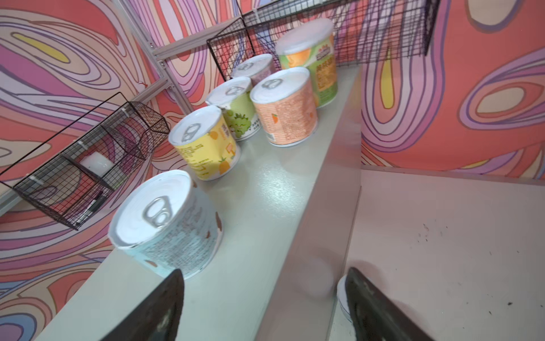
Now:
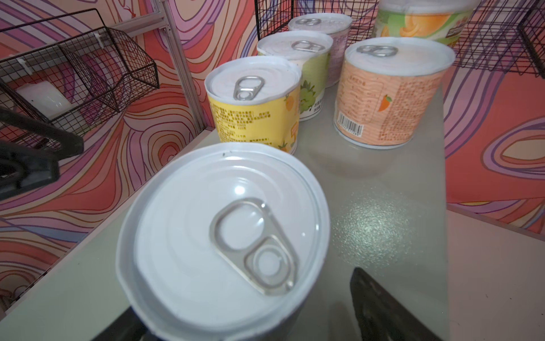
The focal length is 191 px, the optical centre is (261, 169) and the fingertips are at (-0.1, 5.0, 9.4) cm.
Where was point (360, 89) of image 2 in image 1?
[260, 113]
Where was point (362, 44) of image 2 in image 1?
[265, 80]
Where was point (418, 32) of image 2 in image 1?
[297, 63]
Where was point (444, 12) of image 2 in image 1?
[305, 49]
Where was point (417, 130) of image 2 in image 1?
[319, 124]
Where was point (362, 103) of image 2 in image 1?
[264, 121]
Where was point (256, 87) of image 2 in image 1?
[195, 130]
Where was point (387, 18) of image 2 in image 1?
[279, 58]
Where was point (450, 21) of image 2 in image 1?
[313, 51]
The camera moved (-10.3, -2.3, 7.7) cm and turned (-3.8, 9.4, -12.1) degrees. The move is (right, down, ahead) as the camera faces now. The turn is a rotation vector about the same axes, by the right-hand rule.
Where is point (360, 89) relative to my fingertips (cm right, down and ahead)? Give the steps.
Match in image 1: (260, 113)
Lens distortion: small
With the camera's turn undone = (260, 113) rotated by (3.8, -9.4, 12.1) degrees = (242, 96)
Disparity in x = 242 − 360 = -118 px
Pixels from centre = 242 − 261 = -19 px
Depth = (focal length × move right − pixels from centre × move ahead) ÷ disparity = (191 × (-10.3) − (-19) × 7.7) ÷ (-118) = (-1967.3 − (-146.3)) ÷ (-118) = -1821 ÷ (-118) = 15.4 cm
Right of the camera ≈ 8.0 cm
Down from the camera ≈ -6.1 cm
From the fingertips = (right, down, depth) − fingertips = (8.0, -6.1, 15.4) − (-0.1, 5.0, 9.4) = (8.1, -11.1, 6.0) cm
Between the fingers? no
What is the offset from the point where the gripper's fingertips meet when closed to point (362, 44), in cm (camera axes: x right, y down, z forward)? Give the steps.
Match in image 1: (265, 80)
Lens distortion: small
With the camera's turn undone = (265, 80) rotated by (3.8, -9.4, 12.1) degrees = (254, 64)
Disparity in x = 254 − 362 = -108 px
Pixels from centre = 254 − 261 = -7 px
Depth = (focal length × move right − pixels from centre × move ahead) ÷ disparity = (191 × (-10.3) − (-7) × 7.7) ÷ (-108) = (-1967.3 − (-53.9)) ÷ (-108) = -1913.4 ÷ (-108) = 17.7 cm
Right of the camera ≈ 9.4 cm
Down from the camera ≈ -10.9 cm
From the fingertips = (right, down, depth) − fingertips = (9.4, -10.9, 17.7) − (-0.1, 5.0, 9.4) = (9.5, -15.9, 8.3) cm
Between the fingers? no
